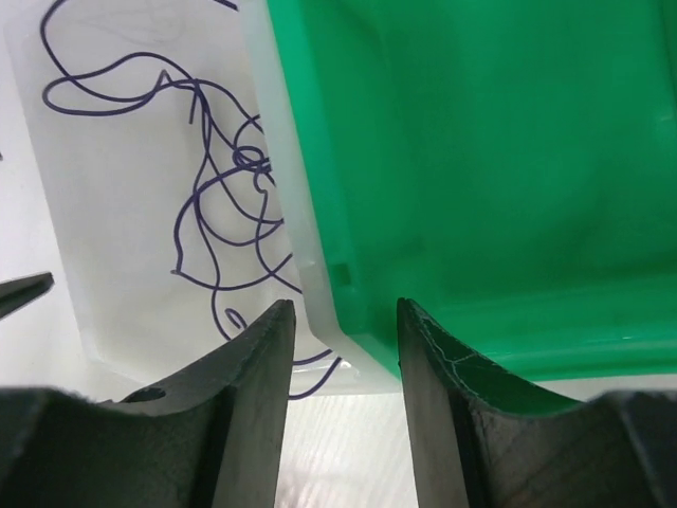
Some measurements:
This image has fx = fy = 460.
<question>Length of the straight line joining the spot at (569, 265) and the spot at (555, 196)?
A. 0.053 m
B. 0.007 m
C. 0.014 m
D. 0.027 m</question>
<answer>D.</answer>
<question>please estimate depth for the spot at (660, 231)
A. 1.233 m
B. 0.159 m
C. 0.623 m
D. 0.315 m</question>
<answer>B.</answer>
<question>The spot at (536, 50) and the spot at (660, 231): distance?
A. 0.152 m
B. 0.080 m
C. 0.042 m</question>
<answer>B.</answer>
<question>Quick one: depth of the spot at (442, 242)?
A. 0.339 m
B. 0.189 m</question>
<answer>B.</answer>
